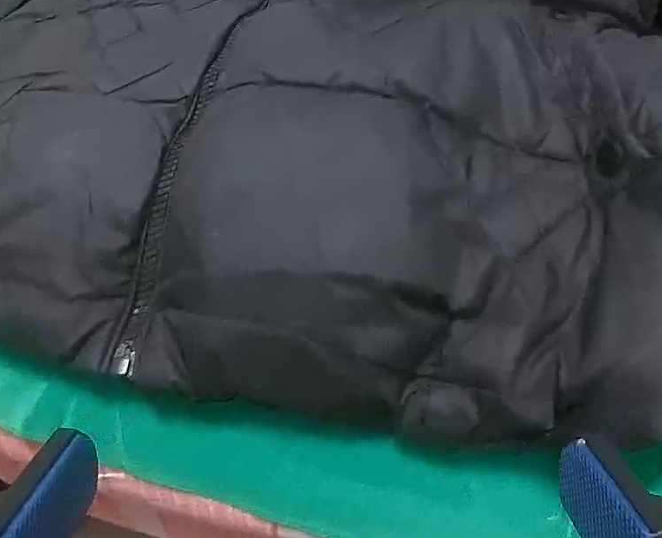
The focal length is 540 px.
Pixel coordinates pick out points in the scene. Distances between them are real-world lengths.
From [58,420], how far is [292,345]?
0.109 metres

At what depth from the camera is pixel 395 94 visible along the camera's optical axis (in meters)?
0.203

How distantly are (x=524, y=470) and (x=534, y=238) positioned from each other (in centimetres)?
8.3

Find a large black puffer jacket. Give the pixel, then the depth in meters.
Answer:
[319, 163], 0.185 meters

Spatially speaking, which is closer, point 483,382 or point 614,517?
point 614,517

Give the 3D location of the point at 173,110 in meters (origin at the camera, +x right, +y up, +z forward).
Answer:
(-0.066, 0.066, 0.215)

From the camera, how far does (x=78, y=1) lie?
1.098 ft

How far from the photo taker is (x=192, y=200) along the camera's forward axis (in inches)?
7.40

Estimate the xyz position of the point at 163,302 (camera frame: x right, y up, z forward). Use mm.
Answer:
(-59, -12, 186)

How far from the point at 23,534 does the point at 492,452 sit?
15.4cm

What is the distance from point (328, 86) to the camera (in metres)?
0.208

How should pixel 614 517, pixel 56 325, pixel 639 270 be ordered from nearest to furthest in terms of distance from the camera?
pixel 614 517
pixel 639 270
pixel 56 325

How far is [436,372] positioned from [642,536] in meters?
0.101

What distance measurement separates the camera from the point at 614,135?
193mm

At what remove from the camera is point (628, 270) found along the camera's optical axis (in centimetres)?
15.9

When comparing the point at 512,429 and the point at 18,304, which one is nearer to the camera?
the point at 512,429

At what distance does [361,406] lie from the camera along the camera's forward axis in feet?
0.570

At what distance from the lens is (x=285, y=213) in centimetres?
17.8
